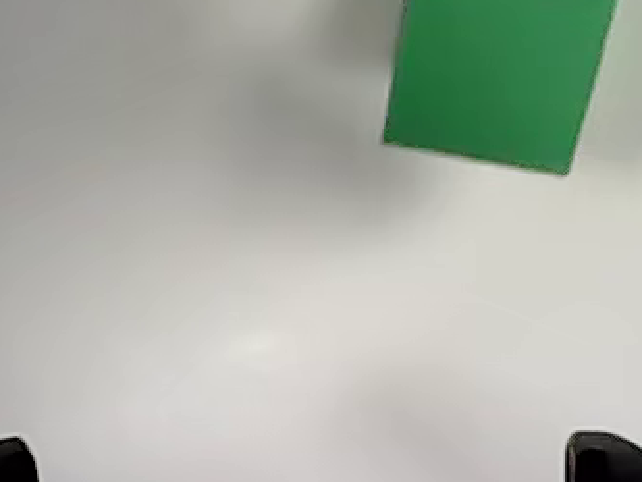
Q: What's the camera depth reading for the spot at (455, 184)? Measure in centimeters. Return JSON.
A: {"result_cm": 13.3}
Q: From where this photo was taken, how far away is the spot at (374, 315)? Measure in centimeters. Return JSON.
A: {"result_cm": 14.2}
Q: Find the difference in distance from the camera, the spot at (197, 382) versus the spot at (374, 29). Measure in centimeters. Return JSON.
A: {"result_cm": 2.3}
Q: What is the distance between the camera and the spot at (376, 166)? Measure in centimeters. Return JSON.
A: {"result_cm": 13.3}
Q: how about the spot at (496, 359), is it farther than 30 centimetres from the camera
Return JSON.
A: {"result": false}
